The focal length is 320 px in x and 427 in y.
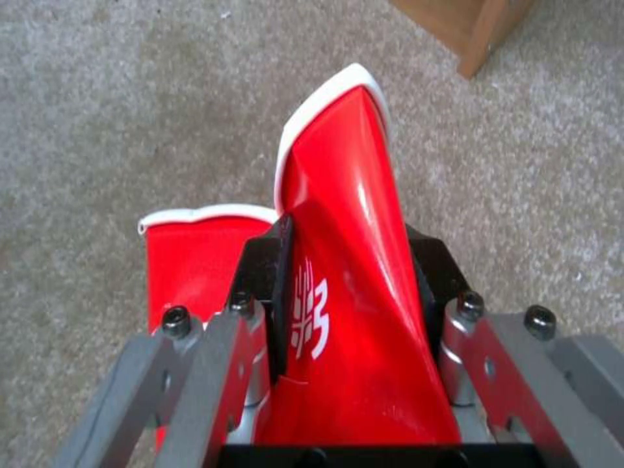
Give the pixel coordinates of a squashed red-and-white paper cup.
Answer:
[344, 259]

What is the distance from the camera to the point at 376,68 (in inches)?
10.86
